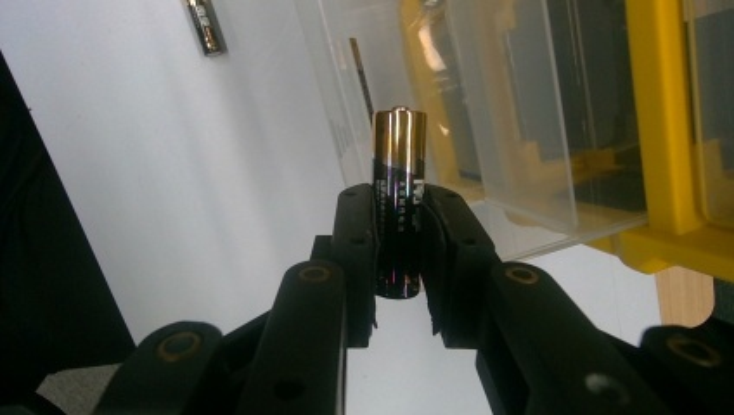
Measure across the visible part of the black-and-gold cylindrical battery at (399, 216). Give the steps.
Actual span ≈ 5.4 cm
Endpoints: (399, 108), (399, 298)
Span in pixels = 298 − 108 = 190 px
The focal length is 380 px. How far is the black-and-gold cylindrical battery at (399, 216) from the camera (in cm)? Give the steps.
Distance from the camera = focal length × actual span ÷ span in pixels = 380 × 5.4 ÷ 190 = 10.8 cm
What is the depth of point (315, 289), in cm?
6.9
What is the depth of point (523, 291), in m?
0.068
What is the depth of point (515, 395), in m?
0.064
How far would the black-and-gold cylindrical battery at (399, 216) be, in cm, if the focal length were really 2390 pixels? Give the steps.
Distance from the camera = focal length × actual span ÷ span in pixels = 2390 × 5.4 ÷ 190 = 67.9 cm
